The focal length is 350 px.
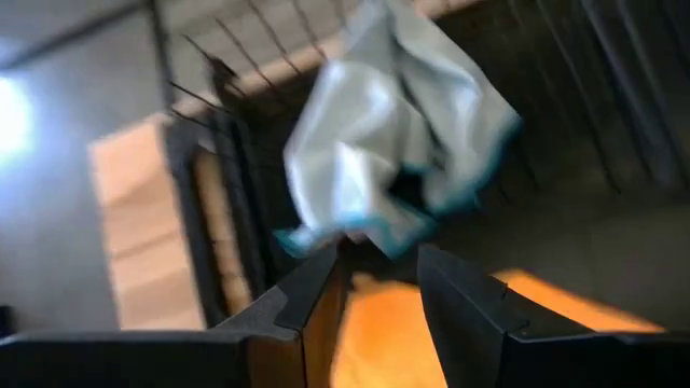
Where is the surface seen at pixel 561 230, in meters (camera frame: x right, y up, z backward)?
(0.188, -0.029, -0.306)

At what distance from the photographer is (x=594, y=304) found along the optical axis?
0.293m

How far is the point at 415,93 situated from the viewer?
28.5 cm

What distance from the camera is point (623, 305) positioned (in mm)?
289

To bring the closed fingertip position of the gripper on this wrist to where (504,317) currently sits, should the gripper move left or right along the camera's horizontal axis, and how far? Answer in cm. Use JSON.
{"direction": "right", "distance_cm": 1.8}

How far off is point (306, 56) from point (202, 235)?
8.55 inches

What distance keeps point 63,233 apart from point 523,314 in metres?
1.867

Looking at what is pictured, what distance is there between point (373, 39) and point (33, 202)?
74.41 inches

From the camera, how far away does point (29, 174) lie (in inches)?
61.17

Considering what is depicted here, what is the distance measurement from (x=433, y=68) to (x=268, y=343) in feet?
0.904

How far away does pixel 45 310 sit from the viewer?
4.642ft

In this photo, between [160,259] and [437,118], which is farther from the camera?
[160,259]

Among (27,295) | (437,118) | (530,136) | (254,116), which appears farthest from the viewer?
(27,295)

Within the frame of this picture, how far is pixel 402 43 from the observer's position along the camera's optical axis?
27.2cm

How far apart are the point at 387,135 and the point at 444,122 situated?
5.0 cm

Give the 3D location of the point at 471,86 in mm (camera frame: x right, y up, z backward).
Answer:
(98, 88, -278)

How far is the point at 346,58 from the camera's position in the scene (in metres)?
0.268

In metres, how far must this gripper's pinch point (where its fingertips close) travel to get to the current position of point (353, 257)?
0.236

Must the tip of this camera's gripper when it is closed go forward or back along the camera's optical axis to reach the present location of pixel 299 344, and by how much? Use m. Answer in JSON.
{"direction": "back", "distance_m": 0.054}

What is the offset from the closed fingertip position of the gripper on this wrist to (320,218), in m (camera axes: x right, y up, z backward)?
(-0.032, 0.002, -0.174)

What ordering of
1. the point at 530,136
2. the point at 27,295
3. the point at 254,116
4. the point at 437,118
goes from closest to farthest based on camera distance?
the point at 437,118, the point at 530,136, the point at 254,116, the point at 27,295

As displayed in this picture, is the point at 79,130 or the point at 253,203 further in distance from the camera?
the point at 79,130

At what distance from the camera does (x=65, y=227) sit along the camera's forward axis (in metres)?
1.462

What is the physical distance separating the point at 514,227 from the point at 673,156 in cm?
14.1

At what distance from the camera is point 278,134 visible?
1.216 feet

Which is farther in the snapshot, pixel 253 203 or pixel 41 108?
pixel 41 108

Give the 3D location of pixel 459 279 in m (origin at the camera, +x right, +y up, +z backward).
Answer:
(0.025, -0.019, -0.079)
